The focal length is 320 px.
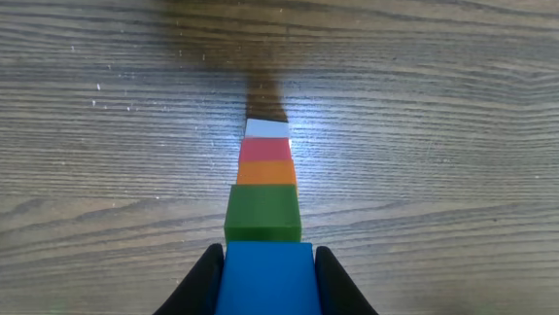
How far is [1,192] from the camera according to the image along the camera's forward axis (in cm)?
21.1

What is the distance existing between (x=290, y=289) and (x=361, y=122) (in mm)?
142

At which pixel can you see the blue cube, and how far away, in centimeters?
(268, 291), 7.5 centimeters

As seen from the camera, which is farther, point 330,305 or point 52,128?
point 52,128

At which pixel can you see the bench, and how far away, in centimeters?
[73,103], 18.6 centimeters

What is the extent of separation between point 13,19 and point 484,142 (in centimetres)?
28.4

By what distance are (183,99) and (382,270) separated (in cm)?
19.9

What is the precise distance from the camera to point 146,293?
25.9cm

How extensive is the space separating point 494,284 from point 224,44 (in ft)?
0.930

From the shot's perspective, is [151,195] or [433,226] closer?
[151,195]

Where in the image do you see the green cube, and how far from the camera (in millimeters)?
(262, 213), 112 millimeters

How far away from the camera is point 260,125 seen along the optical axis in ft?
0.621

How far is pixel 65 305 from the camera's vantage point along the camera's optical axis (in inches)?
10.37

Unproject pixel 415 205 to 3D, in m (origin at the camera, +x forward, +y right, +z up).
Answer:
(0.227, 0.096, -0.034)

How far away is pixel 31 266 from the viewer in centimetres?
24.2

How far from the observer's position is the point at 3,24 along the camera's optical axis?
16.6 cm

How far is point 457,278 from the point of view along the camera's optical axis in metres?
0.263

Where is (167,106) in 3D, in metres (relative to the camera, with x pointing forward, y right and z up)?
(0.189, -0.067, 0.031)

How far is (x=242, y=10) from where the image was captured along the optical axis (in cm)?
16.8

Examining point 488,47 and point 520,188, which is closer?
point 488,47
